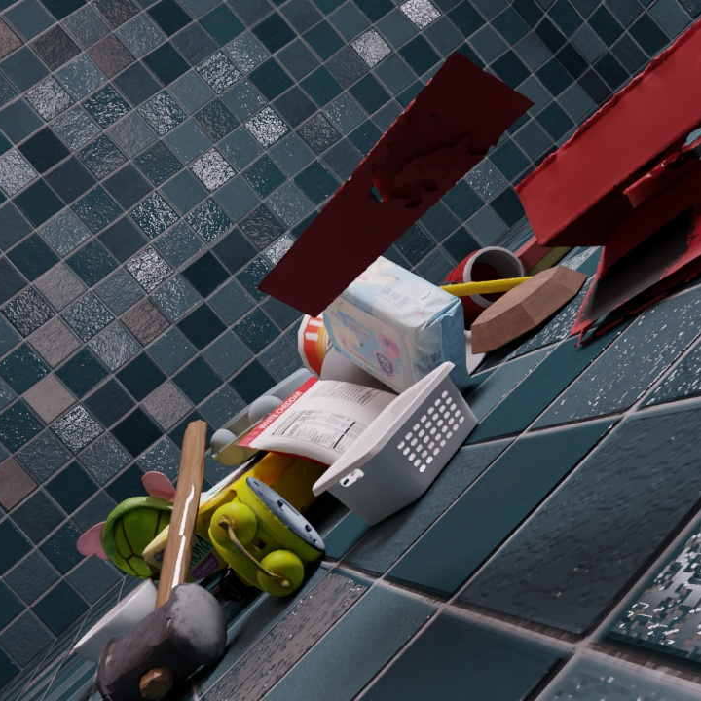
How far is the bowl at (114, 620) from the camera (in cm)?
105.4
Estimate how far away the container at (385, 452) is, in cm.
65.4
